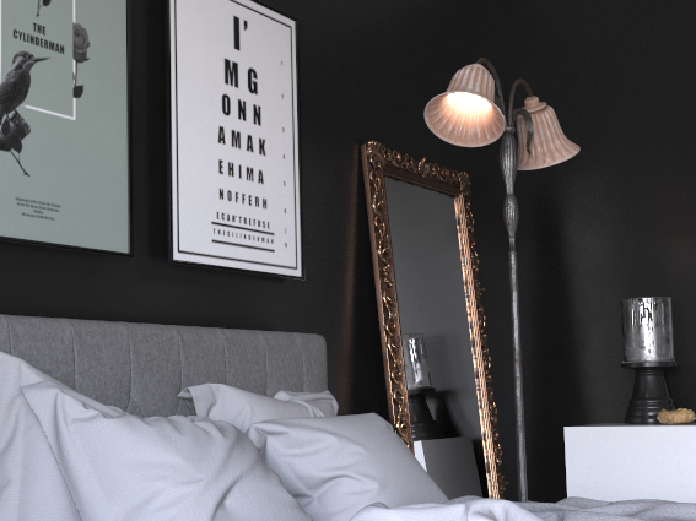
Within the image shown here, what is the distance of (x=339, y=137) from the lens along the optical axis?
4755 mm

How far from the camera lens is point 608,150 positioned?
19.4 feet

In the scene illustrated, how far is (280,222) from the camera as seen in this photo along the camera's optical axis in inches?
167

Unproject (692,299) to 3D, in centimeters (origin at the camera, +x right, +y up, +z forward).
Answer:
(175, -20, 558)

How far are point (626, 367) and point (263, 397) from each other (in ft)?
8.16

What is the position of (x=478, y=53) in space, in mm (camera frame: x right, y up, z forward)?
(713, 1138, 6041)

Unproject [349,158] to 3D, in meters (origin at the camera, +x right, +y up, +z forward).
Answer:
(0.00, 0.45, 4.81)

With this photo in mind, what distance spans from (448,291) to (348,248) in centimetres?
79

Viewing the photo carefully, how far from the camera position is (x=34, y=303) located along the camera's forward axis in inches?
127

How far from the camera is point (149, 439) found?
273 centimetres

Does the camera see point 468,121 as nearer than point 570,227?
Yes

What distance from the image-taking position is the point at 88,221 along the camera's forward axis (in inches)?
133

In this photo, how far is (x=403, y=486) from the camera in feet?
11.0

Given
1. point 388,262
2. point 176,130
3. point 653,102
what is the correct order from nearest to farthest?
point 176,130 < point 388,262 < point 653,102

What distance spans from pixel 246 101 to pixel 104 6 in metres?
0.75

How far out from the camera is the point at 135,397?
10.9 ft

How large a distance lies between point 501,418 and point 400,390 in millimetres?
1328

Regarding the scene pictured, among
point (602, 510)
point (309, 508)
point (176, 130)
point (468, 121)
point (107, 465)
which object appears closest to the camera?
point (107, 465)

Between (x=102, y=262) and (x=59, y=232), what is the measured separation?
243mm

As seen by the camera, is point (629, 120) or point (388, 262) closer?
point (388, 262)

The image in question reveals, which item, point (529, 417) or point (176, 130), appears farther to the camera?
point (529, 417)

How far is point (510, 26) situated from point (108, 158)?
3430 millimetres

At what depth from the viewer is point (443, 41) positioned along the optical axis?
18.7ft
